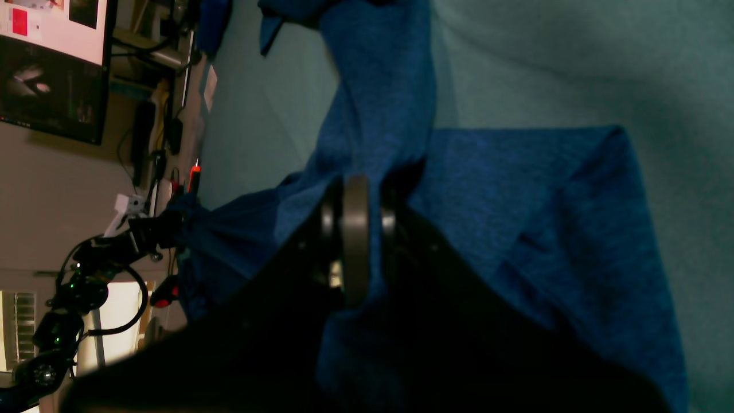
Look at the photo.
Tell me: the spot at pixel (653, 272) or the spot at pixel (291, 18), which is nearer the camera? the spot at pixel (653, 272)
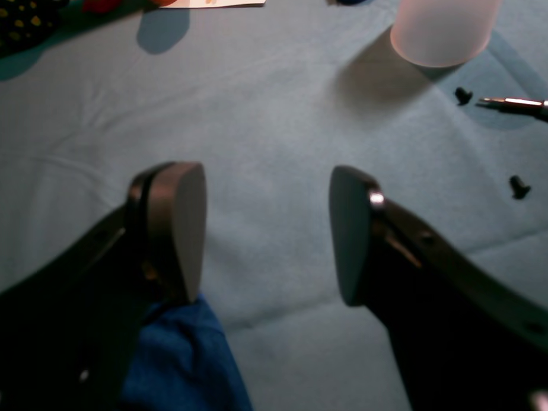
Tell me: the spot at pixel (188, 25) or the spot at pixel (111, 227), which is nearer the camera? the spot at pixel (111, 227)
